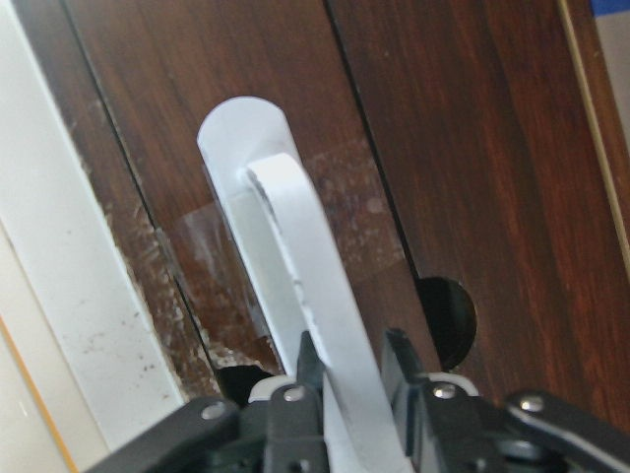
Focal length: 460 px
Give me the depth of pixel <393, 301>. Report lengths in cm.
roughly 17 cm
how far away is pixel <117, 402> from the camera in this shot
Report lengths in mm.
roughly 150 mm
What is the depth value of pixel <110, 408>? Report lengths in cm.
roughly 15 cm
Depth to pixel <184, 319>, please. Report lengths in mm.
roughly 149 mm
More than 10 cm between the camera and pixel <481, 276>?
yes
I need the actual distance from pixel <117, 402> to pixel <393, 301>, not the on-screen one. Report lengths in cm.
roughly 10 cm
